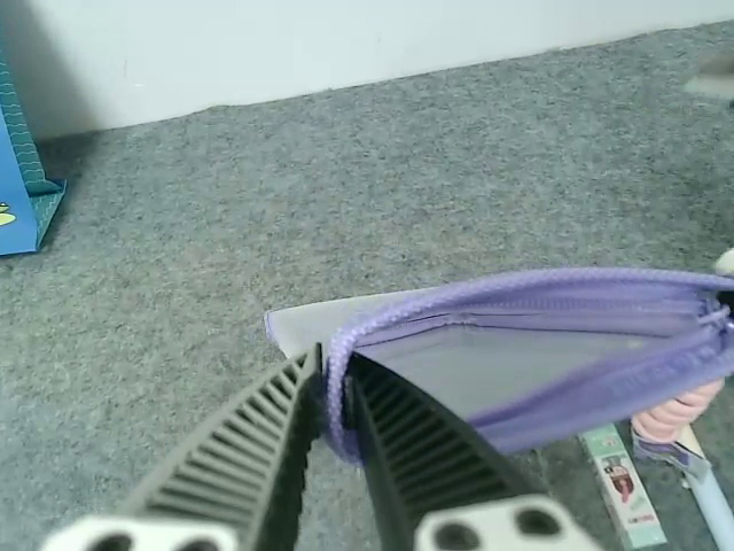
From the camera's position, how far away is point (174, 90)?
468mm

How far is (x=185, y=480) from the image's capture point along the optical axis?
8.3cm

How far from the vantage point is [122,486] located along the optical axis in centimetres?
28.8

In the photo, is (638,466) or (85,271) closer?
(638,466)

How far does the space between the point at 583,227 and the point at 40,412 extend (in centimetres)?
37.3

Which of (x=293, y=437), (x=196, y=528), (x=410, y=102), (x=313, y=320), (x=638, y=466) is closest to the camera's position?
(x=196, y=528)

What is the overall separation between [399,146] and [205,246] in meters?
0.18

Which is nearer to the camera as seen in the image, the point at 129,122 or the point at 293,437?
the point at 293,437

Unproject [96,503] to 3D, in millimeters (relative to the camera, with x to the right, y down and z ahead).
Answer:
(-147, 123, 284)

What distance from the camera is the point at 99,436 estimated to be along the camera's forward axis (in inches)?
12.04

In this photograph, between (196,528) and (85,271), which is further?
(85,271)

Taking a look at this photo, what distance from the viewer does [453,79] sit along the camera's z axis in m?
0.48

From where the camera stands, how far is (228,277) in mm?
367

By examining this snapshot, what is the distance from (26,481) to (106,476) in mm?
48

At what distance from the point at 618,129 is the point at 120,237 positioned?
401 millimetres

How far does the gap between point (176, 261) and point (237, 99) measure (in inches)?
7.30

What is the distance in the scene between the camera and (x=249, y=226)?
39.4 centimetres

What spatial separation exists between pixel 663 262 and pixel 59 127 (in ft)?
1.68

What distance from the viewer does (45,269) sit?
39.0 centimetres

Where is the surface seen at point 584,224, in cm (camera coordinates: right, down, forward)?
(15.3, -3.7, 36.3)

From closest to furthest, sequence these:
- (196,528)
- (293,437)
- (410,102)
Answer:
(196,528) < (293,437) < (410,102)

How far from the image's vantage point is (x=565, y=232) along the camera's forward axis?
0.36 metres

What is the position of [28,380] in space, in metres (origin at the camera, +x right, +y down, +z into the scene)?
(-0.217, 0.066, 0.334)
